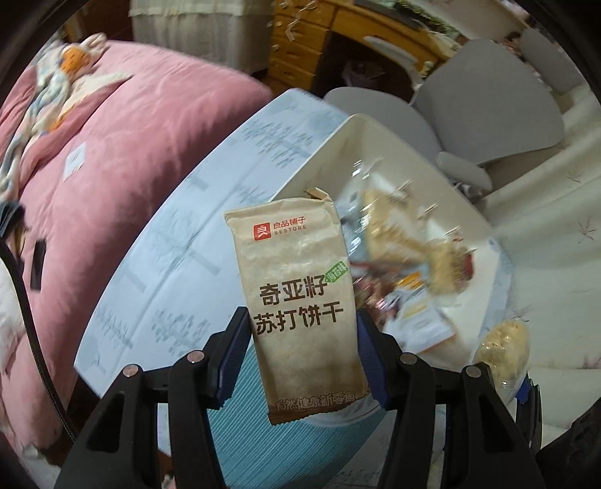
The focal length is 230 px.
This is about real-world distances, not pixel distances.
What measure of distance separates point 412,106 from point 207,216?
898 millimetres

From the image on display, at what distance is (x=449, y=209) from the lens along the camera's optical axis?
303 mm

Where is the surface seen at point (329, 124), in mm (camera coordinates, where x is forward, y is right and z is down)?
(363, 54, -231)

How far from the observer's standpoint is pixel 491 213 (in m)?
0.467

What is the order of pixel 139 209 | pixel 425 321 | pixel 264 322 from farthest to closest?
pixel 139 209
pixel 425 321
pixel 264 322

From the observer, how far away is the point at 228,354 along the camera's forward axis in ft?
0.252

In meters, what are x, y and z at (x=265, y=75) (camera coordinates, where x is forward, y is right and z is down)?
(1.126, -0.211, -1.133)

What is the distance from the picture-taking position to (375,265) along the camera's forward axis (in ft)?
0.838

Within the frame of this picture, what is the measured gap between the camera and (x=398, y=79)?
1022 millimetres

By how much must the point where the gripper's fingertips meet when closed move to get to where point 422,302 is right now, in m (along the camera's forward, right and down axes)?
(0.087, 0.131, 0.015)

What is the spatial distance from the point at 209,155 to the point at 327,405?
34.7 centimetres

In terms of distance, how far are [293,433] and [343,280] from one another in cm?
26.4

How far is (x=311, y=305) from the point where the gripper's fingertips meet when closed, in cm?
3.0

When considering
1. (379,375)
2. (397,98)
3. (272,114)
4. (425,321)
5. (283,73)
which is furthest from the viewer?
(283,73)

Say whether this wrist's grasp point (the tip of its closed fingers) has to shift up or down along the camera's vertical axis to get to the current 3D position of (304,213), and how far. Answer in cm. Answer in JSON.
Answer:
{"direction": "up", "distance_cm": 5.5}

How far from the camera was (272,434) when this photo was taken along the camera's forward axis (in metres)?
0.236

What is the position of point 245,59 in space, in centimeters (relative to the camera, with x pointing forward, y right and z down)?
(95.1, -30.9, -112.1)

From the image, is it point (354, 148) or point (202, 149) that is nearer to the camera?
point (354, 148)

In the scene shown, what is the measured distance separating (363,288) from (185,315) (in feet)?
0.703

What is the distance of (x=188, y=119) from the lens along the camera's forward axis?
0.451m

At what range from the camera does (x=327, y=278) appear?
0.104m

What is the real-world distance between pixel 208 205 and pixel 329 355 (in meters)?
0.263

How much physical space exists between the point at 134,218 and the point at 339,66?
1.301 metres

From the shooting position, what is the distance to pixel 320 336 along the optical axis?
102 millimetres

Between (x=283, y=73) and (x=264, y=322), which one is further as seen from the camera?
(x=283, y=73)

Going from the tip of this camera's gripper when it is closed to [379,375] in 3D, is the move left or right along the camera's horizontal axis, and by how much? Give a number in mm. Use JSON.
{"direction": "right", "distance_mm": 28}

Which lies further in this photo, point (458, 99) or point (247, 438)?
point (458, 99)
